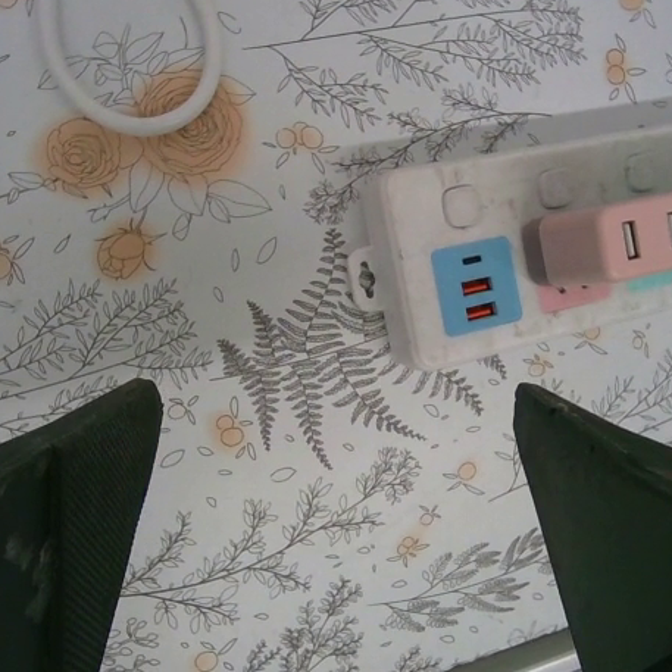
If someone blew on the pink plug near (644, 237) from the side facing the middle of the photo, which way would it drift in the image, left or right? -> right
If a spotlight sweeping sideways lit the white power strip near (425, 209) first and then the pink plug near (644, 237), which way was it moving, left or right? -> right
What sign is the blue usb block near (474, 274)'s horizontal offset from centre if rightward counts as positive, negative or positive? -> positive
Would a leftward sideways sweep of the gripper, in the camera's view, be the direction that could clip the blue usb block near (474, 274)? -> no
